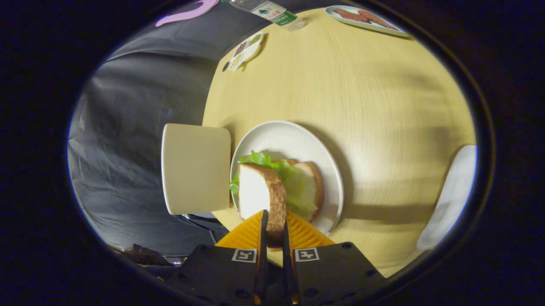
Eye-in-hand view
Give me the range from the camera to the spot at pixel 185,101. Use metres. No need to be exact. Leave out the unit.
0.61
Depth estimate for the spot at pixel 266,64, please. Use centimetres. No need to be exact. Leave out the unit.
25
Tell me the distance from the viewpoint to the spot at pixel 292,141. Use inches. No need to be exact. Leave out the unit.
8
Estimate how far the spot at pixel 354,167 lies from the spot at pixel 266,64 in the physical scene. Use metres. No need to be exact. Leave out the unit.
0.30
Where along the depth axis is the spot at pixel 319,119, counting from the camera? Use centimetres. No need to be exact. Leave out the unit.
17
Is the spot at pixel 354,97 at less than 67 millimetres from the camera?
No.
